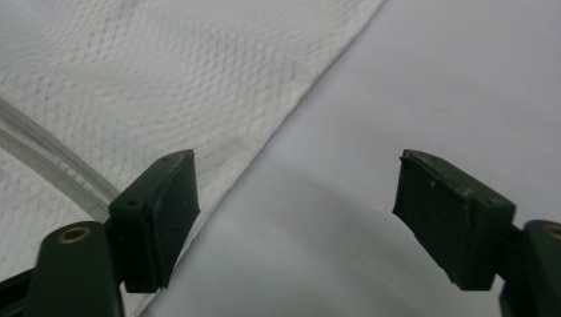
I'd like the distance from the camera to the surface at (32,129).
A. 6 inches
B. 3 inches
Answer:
A. 6 inches
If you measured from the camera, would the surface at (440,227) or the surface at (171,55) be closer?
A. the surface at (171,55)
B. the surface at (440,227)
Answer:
B. the surface at (440,227)
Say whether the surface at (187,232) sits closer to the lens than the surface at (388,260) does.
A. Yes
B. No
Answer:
A. Yes
